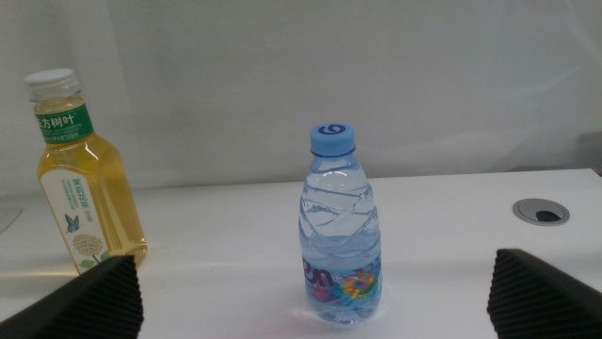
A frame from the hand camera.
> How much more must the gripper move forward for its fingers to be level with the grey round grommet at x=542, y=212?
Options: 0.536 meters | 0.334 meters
0.334 meters
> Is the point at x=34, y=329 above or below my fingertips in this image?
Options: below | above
below
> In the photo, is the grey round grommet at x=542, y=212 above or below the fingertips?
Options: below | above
above
